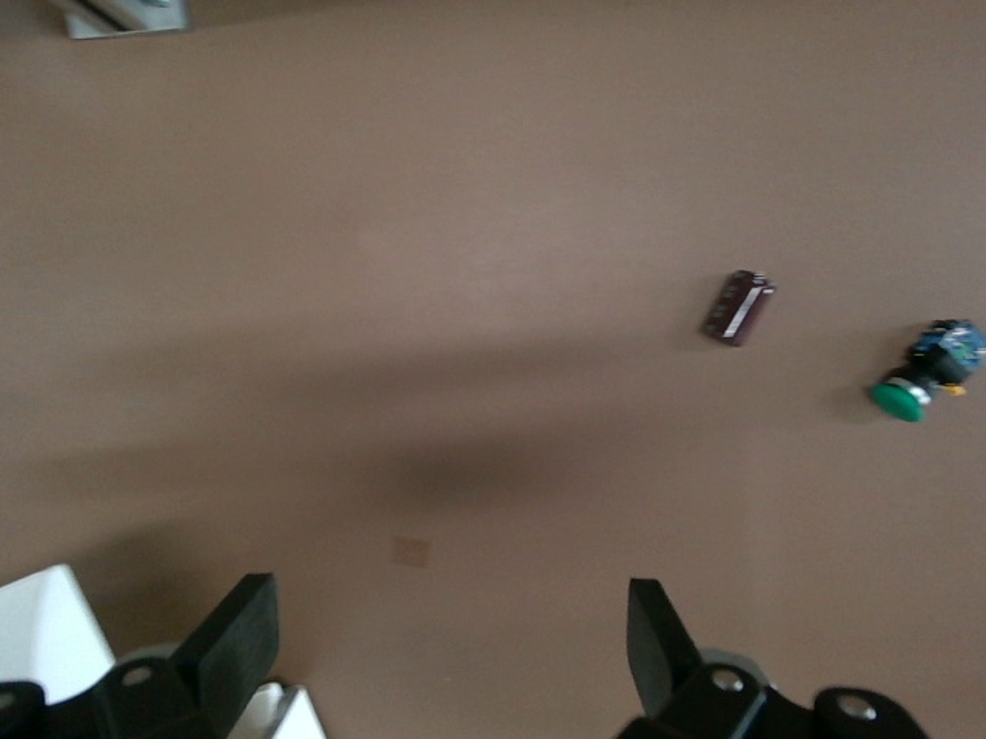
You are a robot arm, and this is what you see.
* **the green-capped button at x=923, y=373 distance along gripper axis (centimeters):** 27.6
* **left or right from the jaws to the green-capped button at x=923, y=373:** right
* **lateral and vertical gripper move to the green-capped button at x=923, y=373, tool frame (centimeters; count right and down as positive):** 33.0, -2.7
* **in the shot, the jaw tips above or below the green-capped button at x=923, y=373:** below
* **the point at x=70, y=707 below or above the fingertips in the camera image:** below
